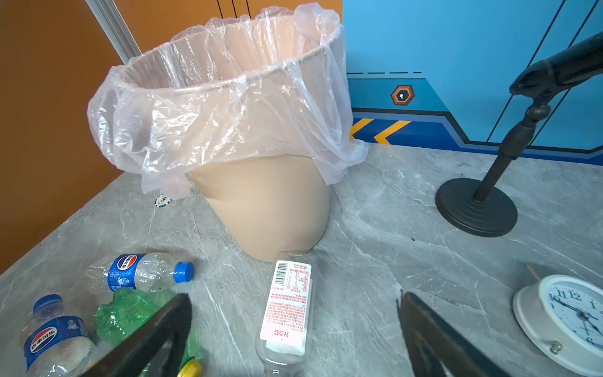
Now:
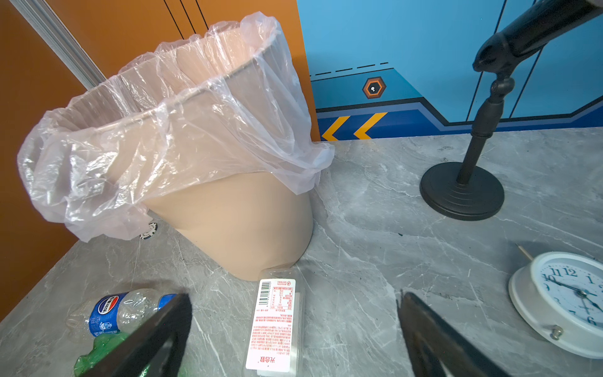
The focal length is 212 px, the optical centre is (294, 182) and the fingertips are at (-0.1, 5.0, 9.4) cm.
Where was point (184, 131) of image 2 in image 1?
[256, 105]
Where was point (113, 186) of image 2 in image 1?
[187, 144]
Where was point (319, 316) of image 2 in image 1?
[328, 303]
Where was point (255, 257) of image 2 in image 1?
[276, 238]
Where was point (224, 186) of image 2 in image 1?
[270, 164]
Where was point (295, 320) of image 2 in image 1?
[307, 302]
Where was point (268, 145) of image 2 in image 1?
[322, 131]
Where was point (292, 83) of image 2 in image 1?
[344, 76]
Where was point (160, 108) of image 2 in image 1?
[239, 79]
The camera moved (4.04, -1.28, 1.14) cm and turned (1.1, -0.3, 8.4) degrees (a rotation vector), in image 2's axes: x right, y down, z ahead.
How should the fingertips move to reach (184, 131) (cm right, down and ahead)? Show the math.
Match in image 1: (256, 105)
Lens distortion: small
With the camera's turn undone = (256, 105) rotated by (-1.1, 0.3, -8.4) degrees = (247, 116)
Disparity in x = 247 - 184 = 63 px
Pixels from centre = 247 - 294 = -47 px
Depth = (focal length * move right - pixels from centre * move ahead) / disparity = (212 * 4.04 - (-47) * 1.14) / 63 = (856.48 - (-53.58)) / 63 = 910.06 / 63 = 14.4 cm
Right of the camera ≈ -7.4 cm
Down from the camera ≈ -3.2 cm
From the fingertips = (right, down, depth) - fingertips = (-7.4, -3.2, 14.4) - (-0.1, 5.0, 9.4) = (-7.3, -8.2, 5.0) cm
Is that point where the fingertips would close? no
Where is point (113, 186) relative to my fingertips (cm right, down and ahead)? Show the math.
Match in image 1: (187, 144)
Lens distortion: small
With the camera's turn undone = (187, 144) rotated by (-1.1, 0.3, -8.4) degrees = (185, 164)
Disparity in x = 185 - 113 = 72 px
Pixels from centre = 185 - 294 = -109 px
Depth = (focal length * move right - pixels from centre * move ahead) / disparity = (212 * 4.04 - (-109) * 1.14) / 72 = (856.48 - (-124.26)) / 72 = 980.74 / 72 = 13.6 cm
Right of the camera = (x - centre x) * depth / focal length = (113 - 294) * 13.6 / 212 = -11.6 cm
Down from the camera = (y - centre y) * depth / focal length = (186 - 182) * 13.6 / 212 = 0.3 cm
From the fingertips = (right, down, depth) - fingertips = (-11.6, 0.3, 13.6) - (-0.1, 5.0, 9.4) = (-11.5, -4.7, 4.2) cm
Is that point where the fingertips would close? no
